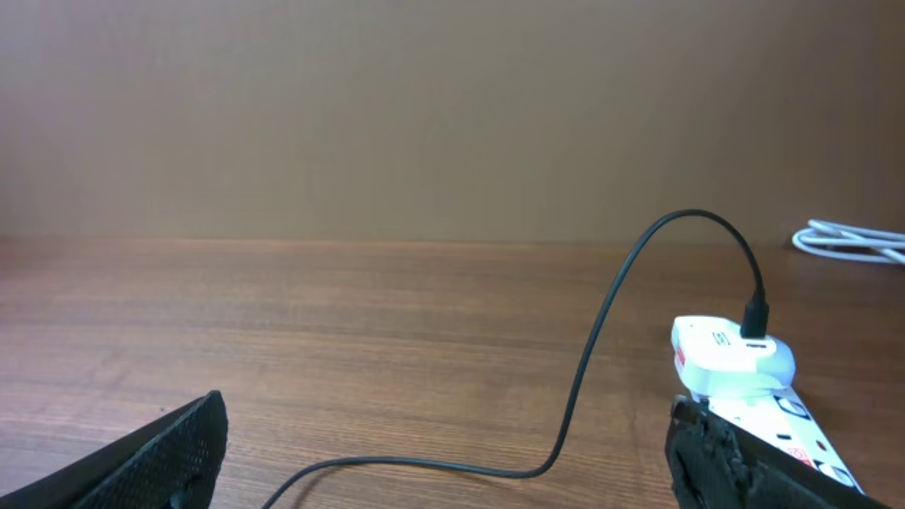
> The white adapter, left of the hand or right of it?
right
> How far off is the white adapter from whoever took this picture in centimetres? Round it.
30 centimetres
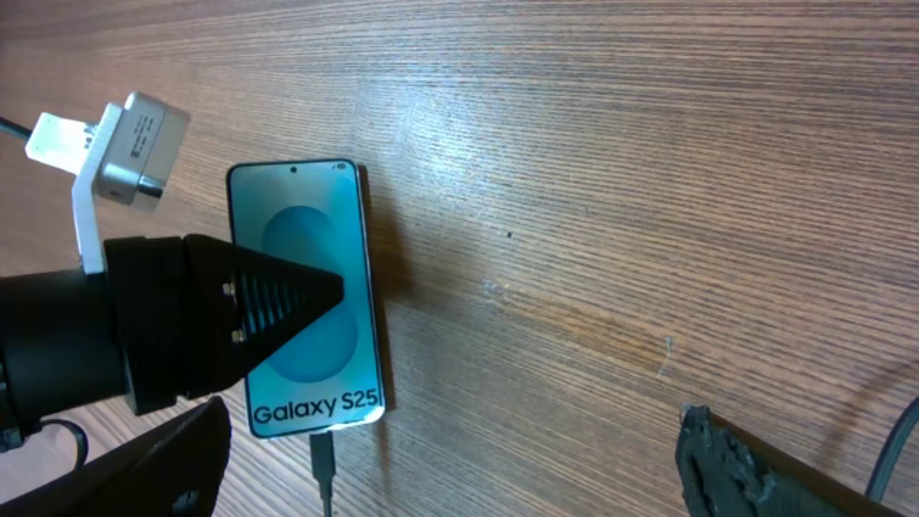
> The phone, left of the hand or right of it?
left
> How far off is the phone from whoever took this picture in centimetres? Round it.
24 centimetres
